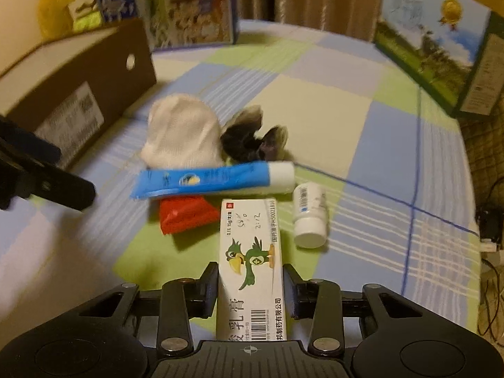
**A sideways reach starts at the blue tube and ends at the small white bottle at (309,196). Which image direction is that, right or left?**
right

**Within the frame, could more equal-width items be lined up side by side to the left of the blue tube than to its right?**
no

